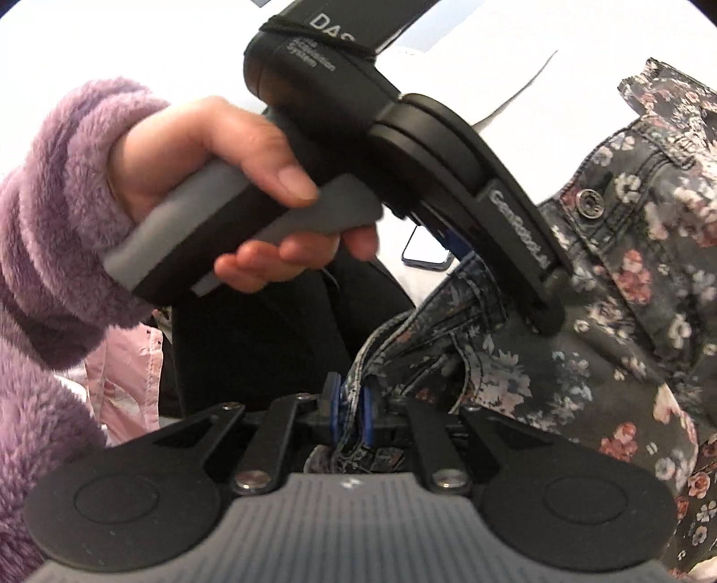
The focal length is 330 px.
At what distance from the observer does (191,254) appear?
0.424 feet

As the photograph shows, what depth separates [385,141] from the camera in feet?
0.325

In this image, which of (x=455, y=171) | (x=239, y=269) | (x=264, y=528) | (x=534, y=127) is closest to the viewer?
(x=264, y=528)

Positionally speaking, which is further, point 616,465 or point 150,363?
point 150,363

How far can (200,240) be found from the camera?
0.415 feet

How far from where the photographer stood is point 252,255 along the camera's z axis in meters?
0.132

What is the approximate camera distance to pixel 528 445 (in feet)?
0.227

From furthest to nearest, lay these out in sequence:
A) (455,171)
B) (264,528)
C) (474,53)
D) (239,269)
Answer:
1. (474,53)
2. (239,269)
3. (455,171)
4. (264,528)

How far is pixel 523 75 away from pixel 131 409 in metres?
0.914

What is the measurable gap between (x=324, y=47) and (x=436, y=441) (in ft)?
0.427

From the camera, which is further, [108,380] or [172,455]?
[108,380]

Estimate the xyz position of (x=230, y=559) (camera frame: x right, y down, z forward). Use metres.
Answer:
(-0.018, 0.037, 0.036)

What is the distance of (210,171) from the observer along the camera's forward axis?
4.55 inches

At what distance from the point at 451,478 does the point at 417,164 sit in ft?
0.289

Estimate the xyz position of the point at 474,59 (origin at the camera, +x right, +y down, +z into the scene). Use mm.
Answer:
(200, -405, 422)

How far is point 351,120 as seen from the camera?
10.3cm

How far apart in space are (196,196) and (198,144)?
0.021 meters

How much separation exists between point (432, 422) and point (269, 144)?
0.322 ft

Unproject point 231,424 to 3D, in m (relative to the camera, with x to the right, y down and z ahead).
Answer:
(-0.030, 0.030, 0.077)

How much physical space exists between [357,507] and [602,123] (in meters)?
0.431

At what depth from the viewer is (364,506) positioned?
0.050 meters

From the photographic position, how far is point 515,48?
379 millimetres

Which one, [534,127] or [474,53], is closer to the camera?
[534,127]
